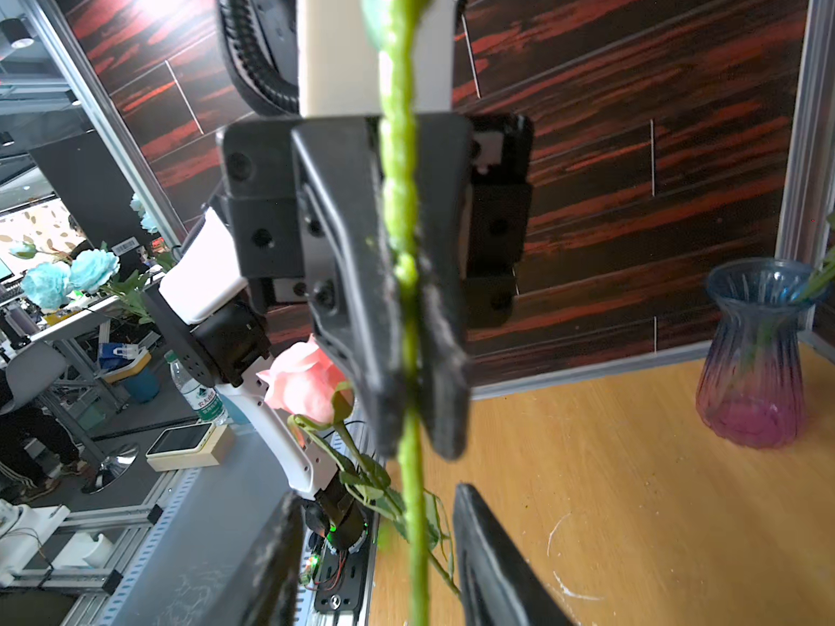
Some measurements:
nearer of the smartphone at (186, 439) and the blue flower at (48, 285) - The blue flower.
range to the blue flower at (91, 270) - 661 mm.
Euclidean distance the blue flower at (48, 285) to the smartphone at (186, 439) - 457 mm.
